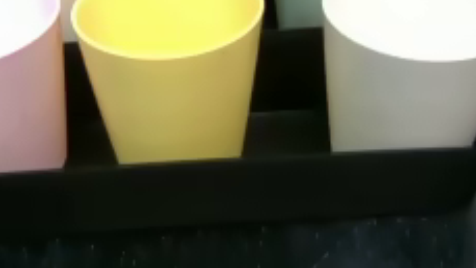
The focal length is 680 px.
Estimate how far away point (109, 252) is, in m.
0.28
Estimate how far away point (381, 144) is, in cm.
27.5
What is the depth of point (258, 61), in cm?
33.7
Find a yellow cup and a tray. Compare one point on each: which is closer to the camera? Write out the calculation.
Yellow cup: pixel (165, 15), depth ~ 30.3 cm
Tray: pixel (289, 181), depth ~ 27.2 cm
Comparison: 27.2 < 30.3
Closer to the camera: tray
